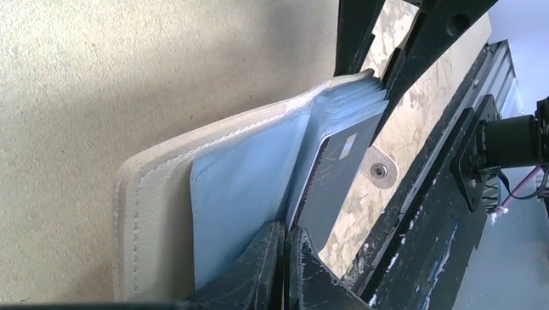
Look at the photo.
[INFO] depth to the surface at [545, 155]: 38 cm
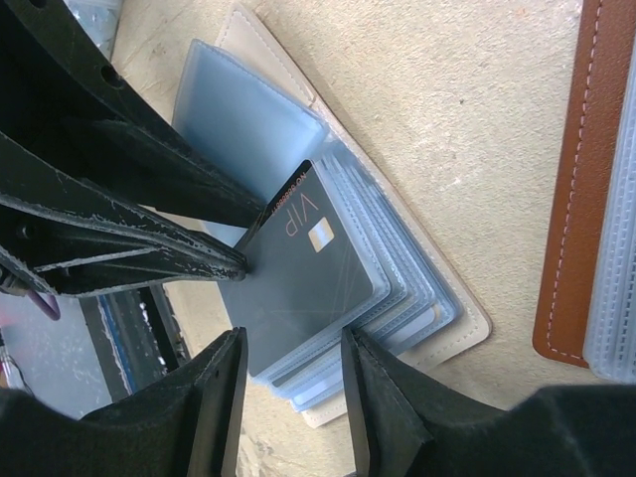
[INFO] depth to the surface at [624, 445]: 3 cm
